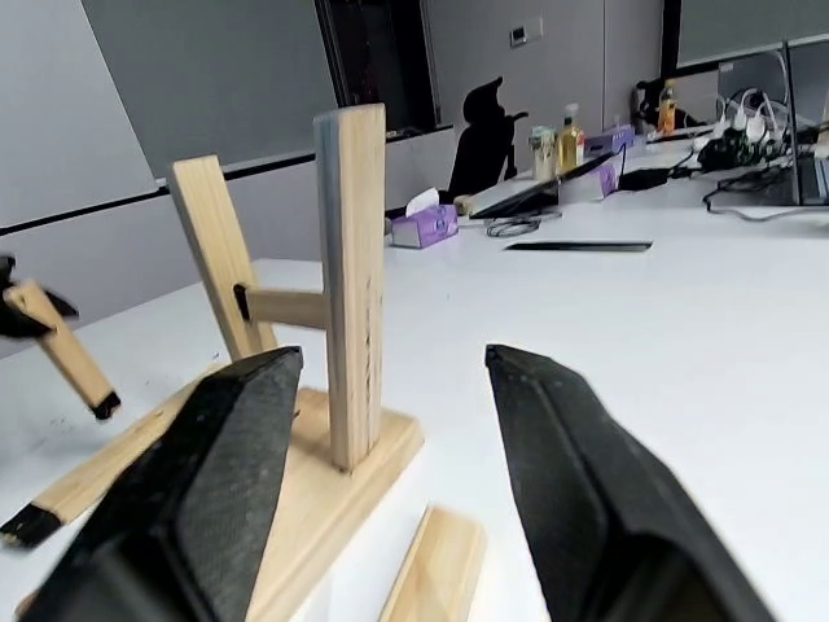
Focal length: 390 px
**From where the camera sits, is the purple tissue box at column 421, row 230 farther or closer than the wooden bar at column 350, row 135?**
Farther.

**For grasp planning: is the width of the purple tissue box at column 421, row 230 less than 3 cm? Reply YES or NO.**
NO.

